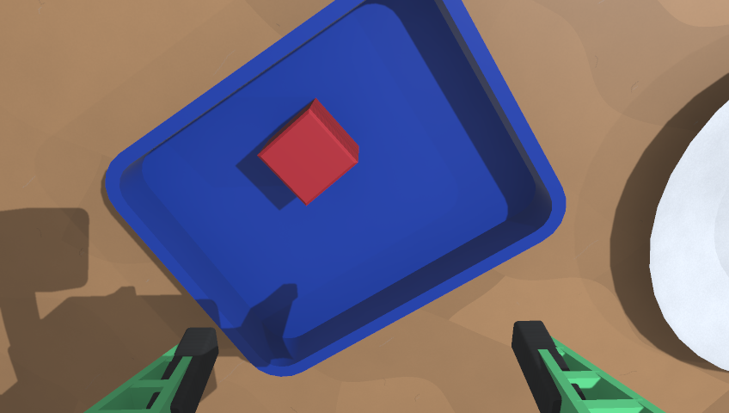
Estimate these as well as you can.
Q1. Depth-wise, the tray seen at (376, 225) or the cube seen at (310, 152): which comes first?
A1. the cube

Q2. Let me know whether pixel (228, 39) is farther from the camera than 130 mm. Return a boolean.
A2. true

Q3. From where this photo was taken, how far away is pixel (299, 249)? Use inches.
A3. 10.1 in

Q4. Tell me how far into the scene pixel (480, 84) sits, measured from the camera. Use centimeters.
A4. 22.8 cm

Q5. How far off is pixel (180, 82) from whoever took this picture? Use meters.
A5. 0.232 m

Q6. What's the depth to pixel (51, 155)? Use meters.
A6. 0.244 m

